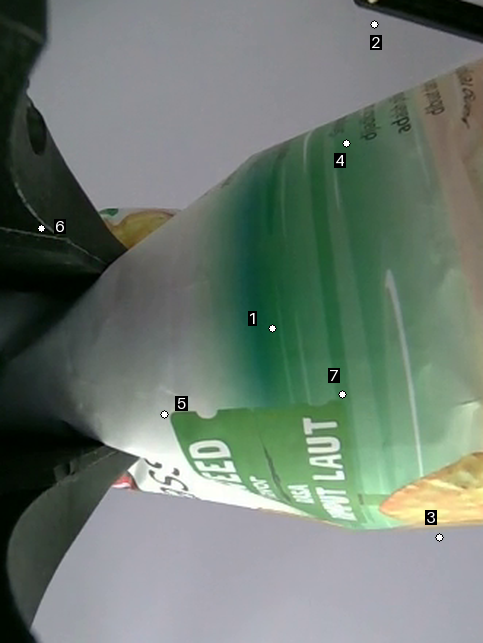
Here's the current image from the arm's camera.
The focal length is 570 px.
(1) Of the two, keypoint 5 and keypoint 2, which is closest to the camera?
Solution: keypoint 5
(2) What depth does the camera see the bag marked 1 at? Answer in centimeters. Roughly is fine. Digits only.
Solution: 9
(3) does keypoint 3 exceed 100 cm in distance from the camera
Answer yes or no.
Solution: No
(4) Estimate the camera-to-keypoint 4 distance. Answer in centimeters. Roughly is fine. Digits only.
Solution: 10
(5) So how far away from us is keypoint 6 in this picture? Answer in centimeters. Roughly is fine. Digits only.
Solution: 8
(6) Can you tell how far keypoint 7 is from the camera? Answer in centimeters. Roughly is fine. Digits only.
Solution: 9
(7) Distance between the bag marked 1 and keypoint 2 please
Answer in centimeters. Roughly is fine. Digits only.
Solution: 72
